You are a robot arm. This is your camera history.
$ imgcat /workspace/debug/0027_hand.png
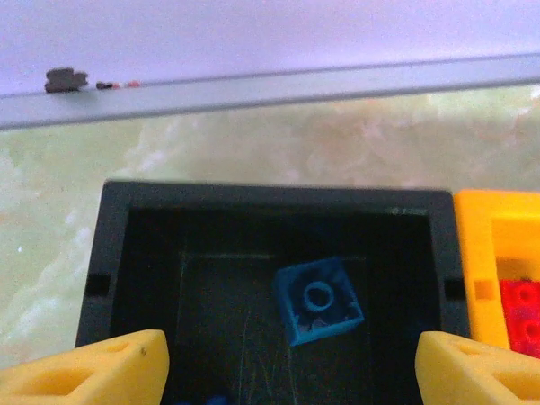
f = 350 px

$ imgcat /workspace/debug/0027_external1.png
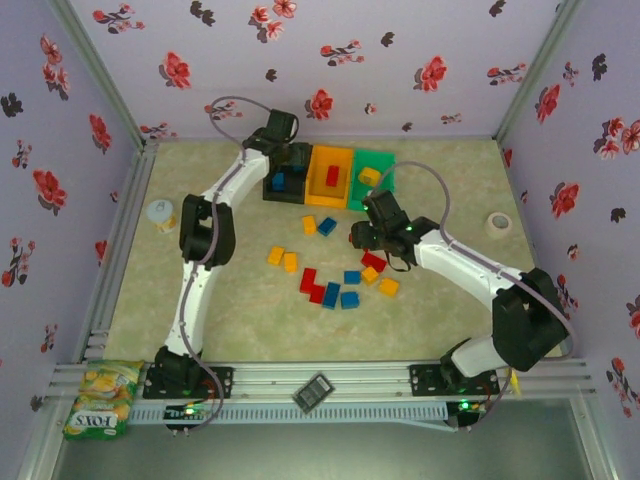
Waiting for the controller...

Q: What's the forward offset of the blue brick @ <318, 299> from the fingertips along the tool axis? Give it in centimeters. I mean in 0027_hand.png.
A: approximately 5.8 centimeters
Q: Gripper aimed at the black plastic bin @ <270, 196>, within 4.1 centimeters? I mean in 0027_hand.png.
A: yes
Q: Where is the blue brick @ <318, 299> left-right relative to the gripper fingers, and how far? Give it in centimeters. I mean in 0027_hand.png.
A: right: 1.2 centimeters
